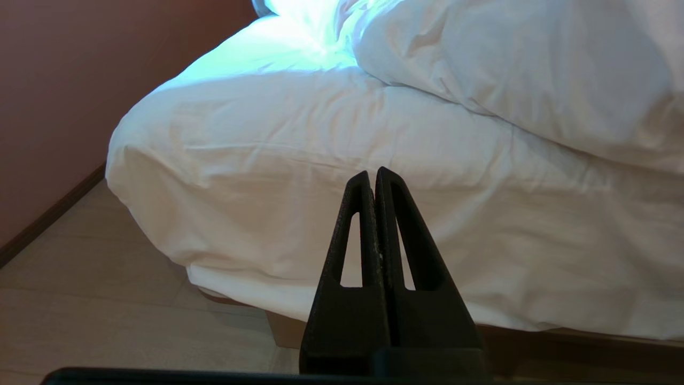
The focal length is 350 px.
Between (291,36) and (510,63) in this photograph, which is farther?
(291,36)

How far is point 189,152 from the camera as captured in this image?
0.461 meters

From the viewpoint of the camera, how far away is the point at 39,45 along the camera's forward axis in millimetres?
1098

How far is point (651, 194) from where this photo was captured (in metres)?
0.368

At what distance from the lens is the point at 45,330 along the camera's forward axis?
87.7 cm

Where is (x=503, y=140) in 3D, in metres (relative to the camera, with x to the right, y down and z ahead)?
(0.182, -0.064, 0.395)

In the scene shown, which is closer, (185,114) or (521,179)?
(521,179)

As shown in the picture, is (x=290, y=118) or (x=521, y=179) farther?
(x=290, y=118)

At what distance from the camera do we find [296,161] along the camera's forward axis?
42.6 centimetres

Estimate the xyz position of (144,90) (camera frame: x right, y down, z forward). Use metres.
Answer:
(-0.881, -0.477, 1.548)

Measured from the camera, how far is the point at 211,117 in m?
0.470

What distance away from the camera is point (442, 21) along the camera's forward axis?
0.454 meters

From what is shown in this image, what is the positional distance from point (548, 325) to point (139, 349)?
0.852 metres

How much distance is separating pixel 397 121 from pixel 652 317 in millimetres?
401

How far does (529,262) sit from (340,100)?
31.6cm

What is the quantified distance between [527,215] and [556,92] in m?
0.137

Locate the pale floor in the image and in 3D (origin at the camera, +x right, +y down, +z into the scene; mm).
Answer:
(107, 309), at (-612, 292, 907)

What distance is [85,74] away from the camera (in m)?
1.259
